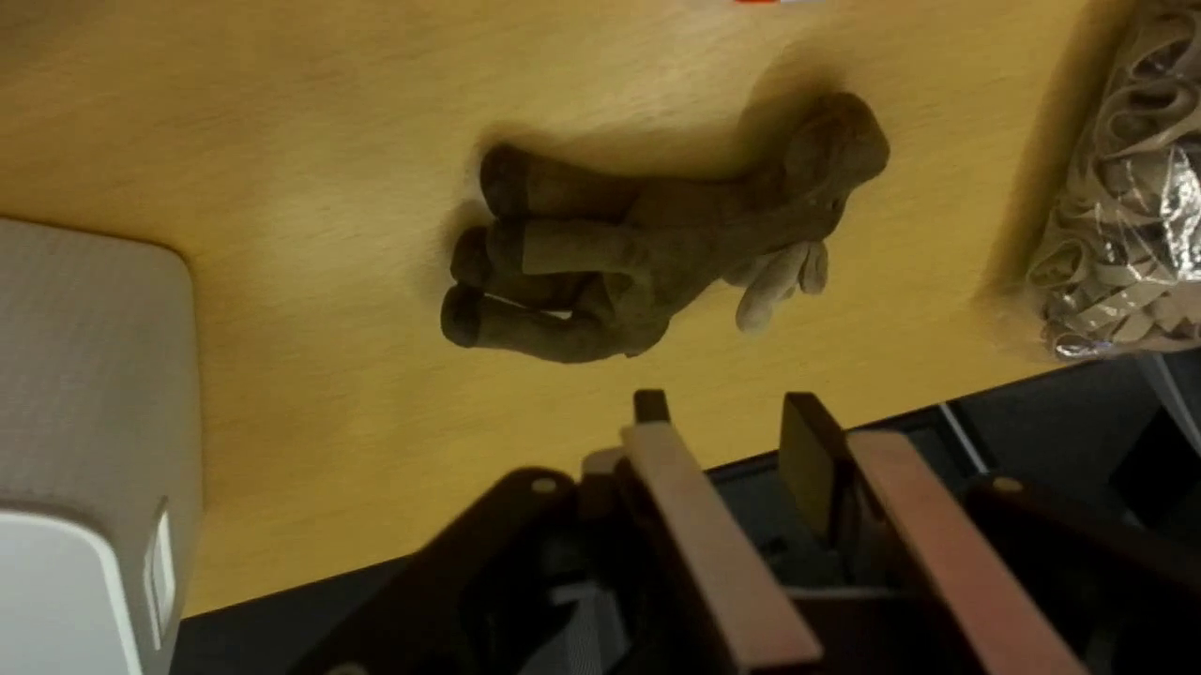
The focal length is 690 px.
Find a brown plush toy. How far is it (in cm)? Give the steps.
Location: (657, 239)
Endpoints: (450, 267), (845, 206)
Size in pixels = sqrt((845 - 450)^2 + (267 - 206)^2) = 400 px
Physical size ≈ 20.1 cm
Distance = focal length * physical size / size in pixels = 690 * 20.1 / 400 = 34.7 cm
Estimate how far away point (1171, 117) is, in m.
0.31
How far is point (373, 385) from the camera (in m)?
0.44
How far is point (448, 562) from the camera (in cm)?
9.6
